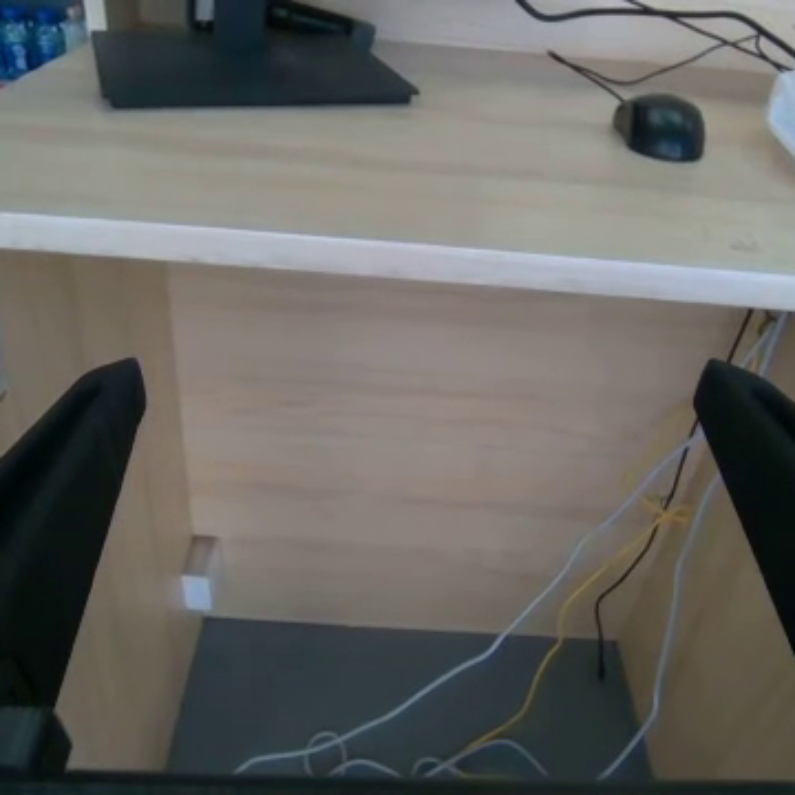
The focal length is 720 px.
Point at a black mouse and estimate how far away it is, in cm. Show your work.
Location: (661, 124)
Endpoints: (617, 128), (703, 128)
Apparent span = 703 - 617 = 86 px
Real span ≈ 5.5 cm
Depth = focal length × real span / apparent span = 720 × 5.5 / 86 = 46.0 cm
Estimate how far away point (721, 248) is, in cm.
36.9
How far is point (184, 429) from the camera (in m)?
0.977
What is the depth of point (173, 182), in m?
0.394
